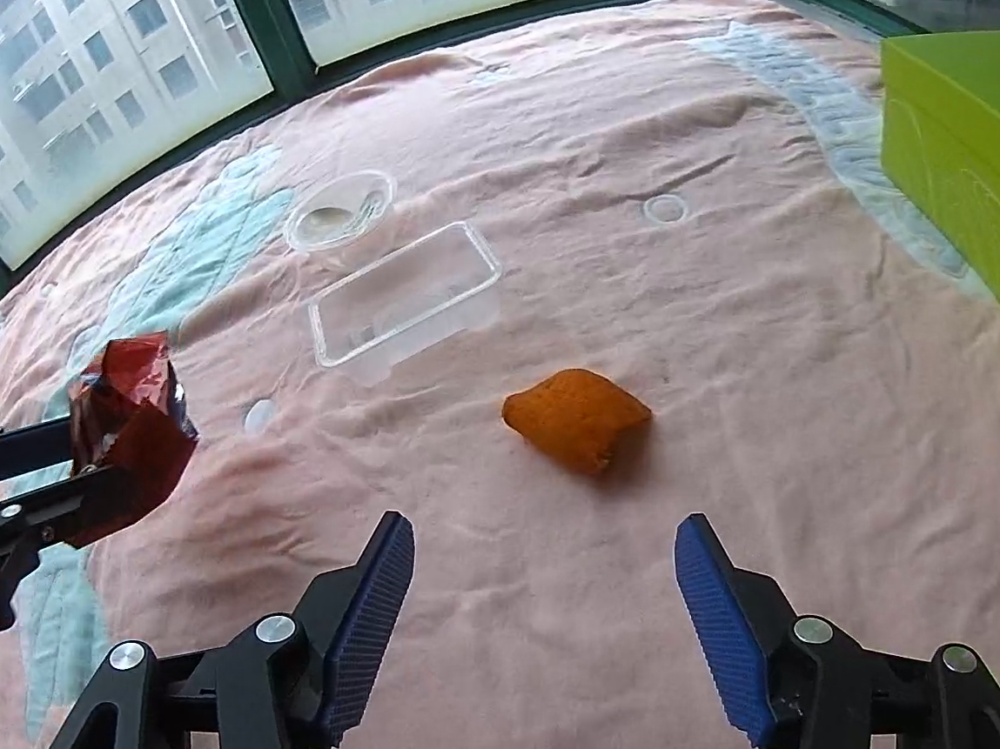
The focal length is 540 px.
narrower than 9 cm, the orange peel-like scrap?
Yes
